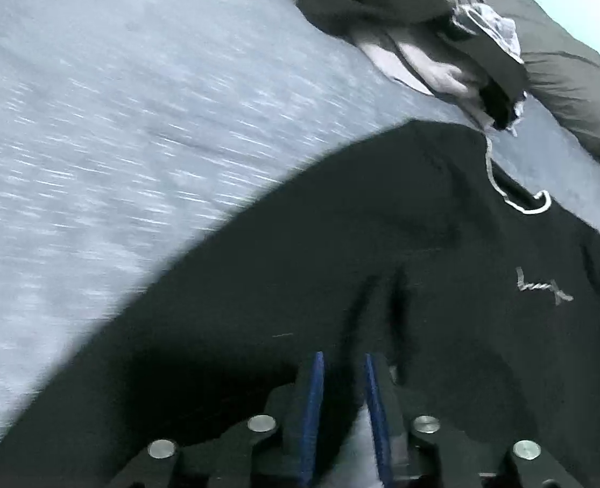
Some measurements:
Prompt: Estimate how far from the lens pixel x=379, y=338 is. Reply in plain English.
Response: Roughly 158 mm.

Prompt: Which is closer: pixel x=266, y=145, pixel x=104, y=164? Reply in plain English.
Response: Pixel x=104, y=164 is nearer the lens.

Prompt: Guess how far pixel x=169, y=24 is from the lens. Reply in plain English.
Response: 225 mm.

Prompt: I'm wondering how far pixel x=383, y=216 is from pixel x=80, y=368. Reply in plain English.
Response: They're about 184 mm apart.

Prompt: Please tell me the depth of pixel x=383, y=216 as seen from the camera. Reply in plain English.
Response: Somewhere near 200 mm.

